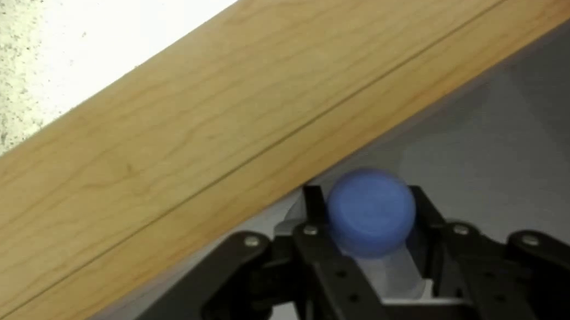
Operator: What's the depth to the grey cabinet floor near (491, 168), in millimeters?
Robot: 389 millimeters
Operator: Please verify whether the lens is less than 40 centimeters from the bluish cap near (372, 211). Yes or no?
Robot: yes
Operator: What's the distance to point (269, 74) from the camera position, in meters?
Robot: 0.136 meters
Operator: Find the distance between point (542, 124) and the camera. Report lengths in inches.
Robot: 15.2 inches
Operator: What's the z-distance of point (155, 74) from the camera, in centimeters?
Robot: 14.0 centimeters
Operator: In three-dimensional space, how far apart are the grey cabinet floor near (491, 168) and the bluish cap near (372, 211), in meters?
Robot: 0.301 meters
